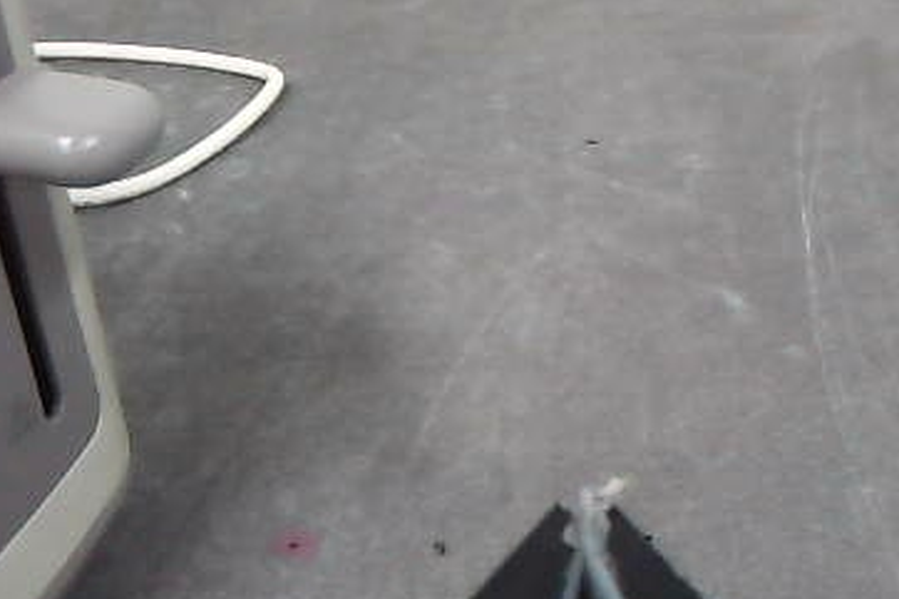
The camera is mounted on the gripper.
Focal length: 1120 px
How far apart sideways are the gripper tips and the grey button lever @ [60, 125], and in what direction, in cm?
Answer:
Left 9.5 cm
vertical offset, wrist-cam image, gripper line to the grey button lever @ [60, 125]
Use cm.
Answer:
Up 3.1 cm
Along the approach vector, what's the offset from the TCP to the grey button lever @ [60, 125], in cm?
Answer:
8.2 cm
